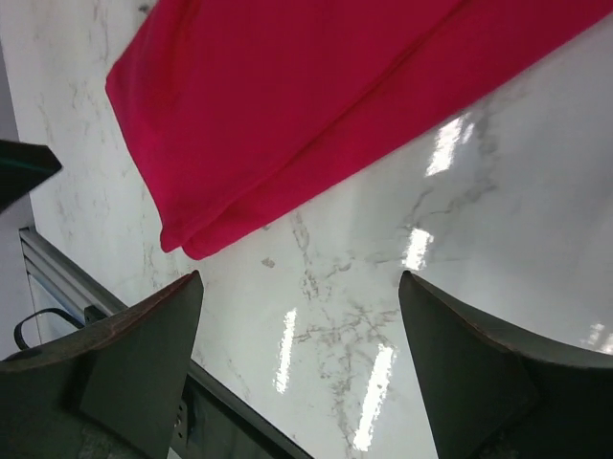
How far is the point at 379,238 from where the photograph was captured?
192 mm

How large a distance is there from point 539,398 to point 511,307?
0.11m

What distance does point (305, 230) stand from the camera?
22.1 cm

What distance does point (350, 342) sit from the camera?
0.22 metres

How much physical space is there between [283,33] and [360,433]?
0.786 feet

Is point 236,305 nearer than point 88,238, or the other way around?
point 236,305

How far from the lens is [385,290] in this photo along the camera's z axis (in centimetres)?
19.8

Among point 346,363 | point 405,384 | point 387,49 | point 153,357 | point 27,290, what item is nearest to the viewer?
point 153,357

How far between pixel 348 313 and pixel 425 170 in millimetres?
94

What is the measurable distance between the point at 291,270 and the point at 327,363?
2.54 inches

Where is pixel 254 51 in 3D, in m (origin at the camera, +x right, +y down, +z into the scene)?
(-0.027, -0.098, 0.203)

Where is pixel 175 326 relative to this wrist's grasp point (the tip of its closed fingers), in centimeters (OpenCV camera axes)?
(-3.9, 0.9, -3.2)

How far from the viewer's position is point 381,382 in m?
0.22

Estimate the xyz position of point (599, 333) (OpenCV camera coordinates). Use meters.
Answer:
(0.114, 0.040, 0.144)

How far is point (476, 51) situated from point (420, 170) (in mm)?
52

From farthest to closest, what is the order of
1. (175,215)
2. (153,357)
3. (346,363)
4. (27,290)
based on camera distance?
1. (27,290)
2. (175,215)
3. (346,363)
4. (153,357)

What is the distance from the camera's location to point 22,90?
0.42 metres

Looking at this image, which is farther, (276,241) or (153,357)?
(276,241)

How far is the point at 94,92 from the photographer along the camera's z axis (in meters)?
0.33

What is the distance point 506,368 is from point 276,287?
0.614 ft

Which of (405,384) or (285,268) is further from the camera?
(285,268)

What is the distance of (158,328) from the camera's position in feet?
0.34

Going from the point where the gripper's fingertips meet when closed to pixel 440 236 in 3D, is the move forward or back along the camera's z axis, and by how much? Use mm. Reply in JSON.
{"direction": "forward", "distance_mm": 23}

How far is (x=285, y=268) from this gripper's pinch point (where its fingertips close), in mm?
90

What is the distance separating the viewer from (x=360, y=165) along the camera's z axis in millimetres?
182

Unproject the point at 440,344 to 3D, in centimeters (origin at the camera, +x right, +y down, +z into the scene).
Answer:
(3.8, 3.2, 10.5)

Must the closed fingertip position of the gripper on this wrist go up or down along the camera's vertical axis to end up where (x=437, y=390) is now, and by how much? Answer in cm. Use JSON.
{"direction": "down", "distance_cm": 2.6}
